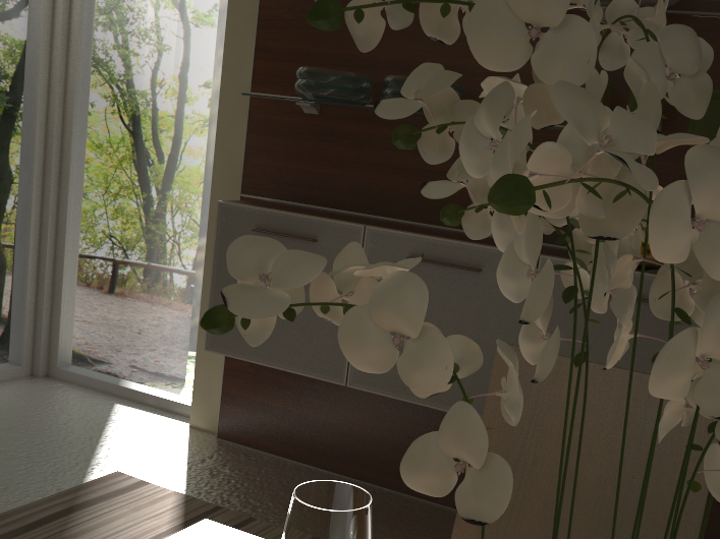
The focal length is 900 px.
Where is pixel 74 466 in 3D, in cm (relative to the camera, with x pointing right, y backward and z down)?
(-106, -338, 73)

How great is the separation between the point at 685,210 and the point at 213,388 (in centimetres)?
371

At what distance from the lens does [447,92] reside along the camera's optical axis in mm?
443

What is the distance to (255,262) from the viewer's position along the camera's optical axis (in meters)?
0.36

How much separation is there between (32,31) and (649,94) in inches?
168

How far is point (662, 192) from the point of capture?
290 mm

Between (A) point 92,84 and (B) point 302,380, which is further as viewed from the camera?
(A) point 92,84

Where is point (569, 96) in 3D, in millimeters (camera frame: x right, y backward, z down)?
(62, -264, -51)

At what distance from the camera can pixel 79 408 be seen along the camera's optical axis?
4054 millimetres

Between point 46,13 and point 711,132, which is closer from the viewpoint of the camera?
point 711,132

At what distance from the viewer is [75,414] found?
156 inches

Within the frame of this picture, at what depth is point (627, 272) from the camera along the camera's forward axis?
0.34 metres

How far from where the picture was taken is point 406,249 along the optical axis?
9.85ft

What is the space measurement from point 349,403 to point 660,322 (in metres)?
1.35

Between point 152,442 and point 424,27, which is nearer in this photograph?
point 424,27

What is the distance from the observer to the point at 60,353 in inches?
176

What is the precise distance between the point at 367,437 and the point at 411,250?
2.95 feet

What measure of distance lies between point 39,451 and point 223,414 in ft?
2.41

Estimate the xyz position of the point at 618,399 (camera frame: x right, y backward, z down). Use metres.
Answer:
(0.39, -1.33, 0.19)

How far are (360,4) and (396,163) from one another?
9.99ft

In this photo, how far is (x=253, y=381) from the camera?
3.75 meters

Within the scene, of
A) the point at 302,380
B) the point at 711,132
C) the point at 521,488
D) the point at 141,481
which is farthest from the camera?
the point at 302,380

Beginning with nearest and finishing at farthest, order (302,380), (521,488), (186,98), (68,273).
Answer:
(521,488) < (302,380) < (186,98) < (68,273)
